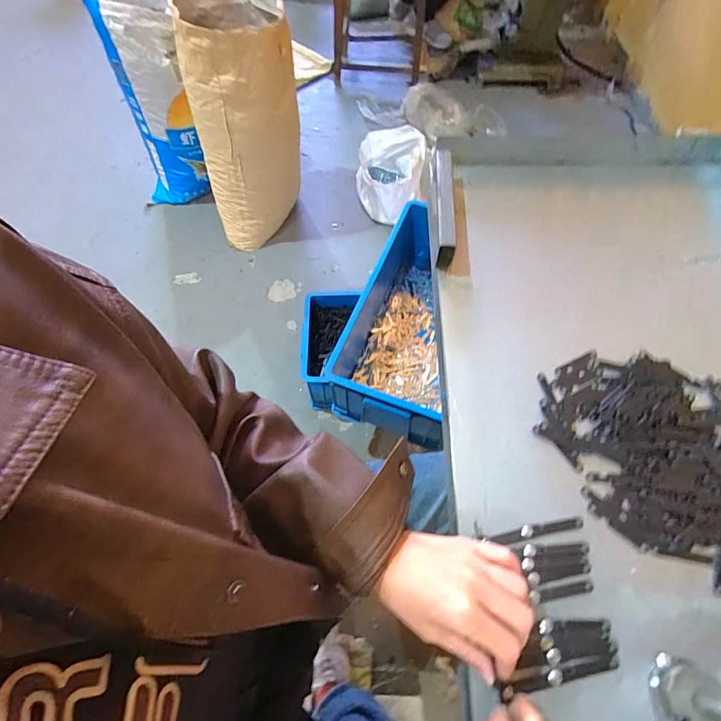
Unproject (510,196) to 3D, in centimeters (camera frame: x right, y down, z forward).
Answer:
(20.3, -22.4, 55.7)

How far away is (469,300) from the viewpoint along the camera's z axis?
464 millimetres

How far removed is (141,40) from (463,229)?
1.294m

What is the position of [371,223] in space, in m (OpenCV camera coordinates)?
(0.048, -0.580, 1.728)

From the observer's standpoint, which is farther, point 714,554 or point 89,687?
point 714,554

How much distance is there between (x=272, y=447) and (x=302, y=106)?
2374 millimetres

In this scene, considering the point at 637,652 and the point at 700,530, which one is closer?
the point at 637,652

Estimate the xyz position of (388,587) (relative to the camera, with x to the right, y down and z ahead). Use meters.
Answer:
(0.020, 0.163, 0.294)

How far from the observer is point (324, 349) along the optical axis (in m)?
1.204

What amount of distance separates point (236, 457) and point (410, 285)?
38.94 inches

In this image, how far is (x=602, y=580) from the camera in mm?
327

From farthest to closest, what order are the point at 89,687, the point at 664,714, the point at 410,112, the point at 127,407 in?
the point at 410,112 > the point at 664,714 > the point at 127,407 > the point at 89,687

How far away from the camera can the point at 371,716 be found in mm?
689

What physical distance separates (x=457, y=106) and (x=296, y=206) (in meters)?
0.908

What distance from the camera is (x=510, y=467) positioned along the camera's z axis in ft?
1.213

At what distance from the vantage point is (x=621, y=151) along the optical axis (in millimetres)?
577

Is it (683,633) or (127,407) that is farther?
(683,633)

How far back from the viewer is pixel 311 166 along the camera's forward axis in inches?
74.99

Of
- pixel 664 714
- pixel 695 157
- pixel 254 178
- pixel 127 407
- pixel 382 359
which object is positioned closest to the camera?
pixel 127 407

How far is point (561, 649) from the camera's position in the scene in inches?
11.98

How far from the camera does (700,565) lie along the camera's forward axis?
33.1cm

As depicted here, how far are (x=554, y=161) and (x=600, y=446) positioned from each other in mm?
428

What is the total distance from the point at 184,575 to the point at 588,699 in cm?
29.9
